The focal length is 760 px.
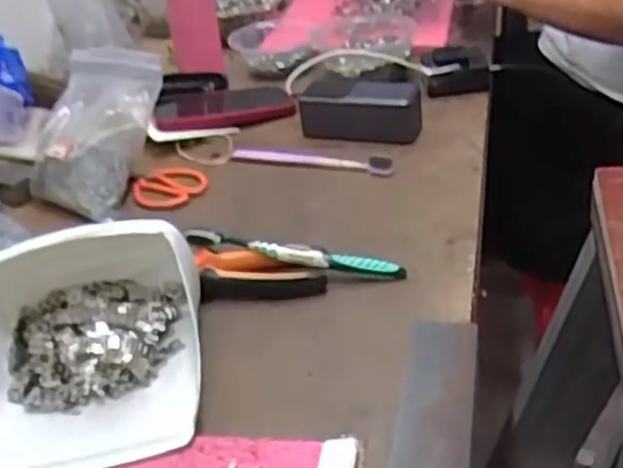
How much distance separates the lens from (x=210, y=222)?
0.761m

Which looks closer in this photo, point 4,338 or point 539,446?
point 4,338

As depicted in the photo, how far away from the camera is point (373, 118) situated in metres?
0.824

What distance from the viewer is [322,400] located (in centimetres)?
51.9

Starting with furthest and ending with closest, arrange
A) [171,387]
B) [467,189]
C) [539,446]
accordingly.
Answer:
1. [539,446]
2. [467,189]
3. [171,387]

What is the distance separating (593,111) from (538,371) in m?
0.377

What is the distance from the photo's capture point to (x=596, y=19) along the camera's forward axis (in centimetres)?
92.5

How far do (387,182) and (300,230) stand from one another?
0.100 m

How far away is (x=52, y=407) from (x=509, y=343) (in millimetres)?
1052

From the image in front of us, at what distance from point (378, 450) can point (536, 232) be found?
0.781 meters

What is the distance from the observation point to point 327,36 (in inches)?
39.92

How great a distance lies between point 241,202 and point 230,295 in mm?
173

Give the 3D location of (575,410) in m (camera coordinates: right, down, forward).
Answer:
(0.352, 0.235, 0.997)

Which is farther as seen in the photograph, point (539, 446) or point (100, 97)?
point (539, 446)

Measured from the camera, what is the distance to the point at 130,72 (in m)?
0.811

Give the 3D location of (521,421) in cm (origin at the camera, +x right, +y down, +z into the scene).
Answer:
(27.9, 24.9, 100.1)

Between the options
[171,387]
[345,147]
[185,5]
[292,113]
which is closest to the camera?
[171,387]

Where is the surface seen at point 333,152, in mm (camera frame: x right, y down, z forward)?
(24, -86, 805)

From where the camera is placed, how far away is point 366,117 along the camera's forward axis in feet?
2.713

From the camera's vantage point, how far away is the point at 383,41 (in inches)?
40.35

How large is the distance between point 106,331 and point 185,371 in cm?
6.5

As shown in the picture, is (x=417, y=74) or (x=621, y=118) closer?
(x=417, y=74)

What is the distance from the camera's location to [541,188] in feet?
3.577
